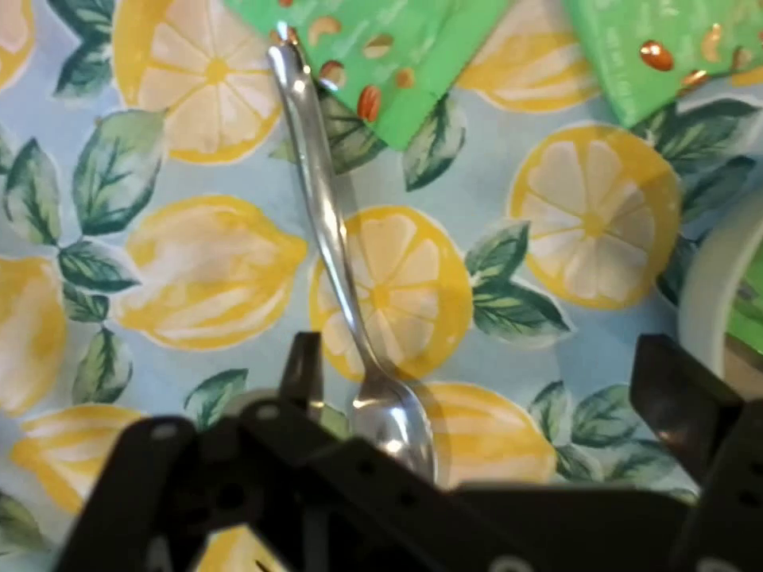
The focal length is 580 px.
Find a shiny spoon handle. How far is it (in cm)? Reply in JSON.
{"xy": [290, 66], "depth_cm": 23.4}
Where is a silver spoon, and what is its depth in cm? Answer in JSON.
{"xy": [389, 419], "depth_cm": 26.6}
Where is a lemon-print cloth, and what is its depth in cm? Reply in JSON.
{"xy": [95, 284], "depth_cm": 25.5}
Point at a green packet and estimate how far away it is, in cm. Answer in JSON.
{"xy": [660, 44], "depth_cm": 22.2}
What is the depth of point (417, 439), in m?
0.266
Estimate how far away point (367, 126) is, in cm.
24.4
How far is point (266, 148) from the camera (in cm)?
24.5
